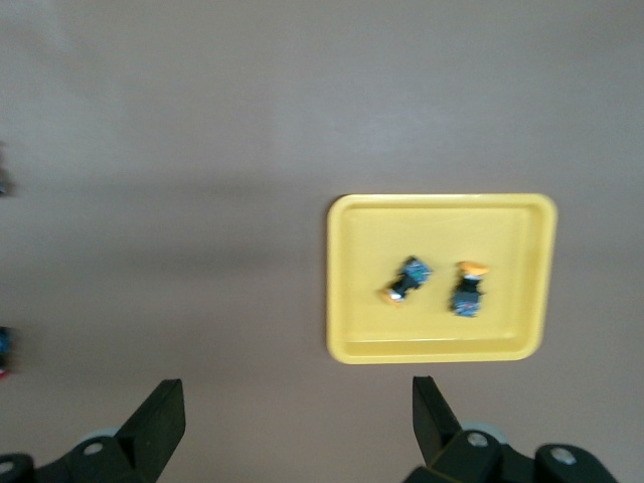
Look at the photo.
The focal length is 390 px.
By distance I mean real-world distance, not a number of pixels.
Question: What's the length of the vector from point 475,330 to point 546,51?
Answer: 43.0 cm

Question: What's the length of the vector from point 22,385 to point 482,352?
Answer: 74.1 cm

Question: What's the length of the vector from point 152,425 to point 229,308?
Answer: 50.0 cm

